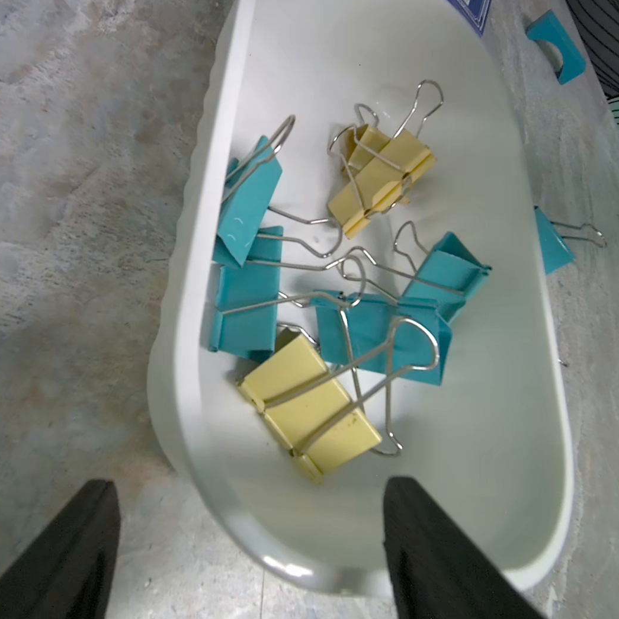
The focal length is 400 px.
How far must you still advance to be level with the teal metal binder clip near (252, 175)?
approx. 10.0cm

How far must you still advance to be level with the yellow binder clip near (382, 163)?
approx. 14.3cm

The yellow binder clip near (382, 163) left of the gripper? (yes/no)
no

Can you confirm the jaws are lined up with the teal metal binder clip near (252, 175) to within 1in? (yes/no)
no

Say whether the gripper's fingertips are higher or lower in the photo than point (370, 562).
higher

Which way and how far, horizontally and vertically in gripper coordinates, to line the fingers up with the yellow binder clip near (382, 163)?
right by 6.7cm; up by 4.3cm

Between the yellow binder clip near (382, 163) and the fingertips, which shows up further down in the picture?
the fingertips

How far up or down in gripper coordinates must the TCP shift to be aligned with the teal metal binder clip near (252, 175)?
up by 4.8cm

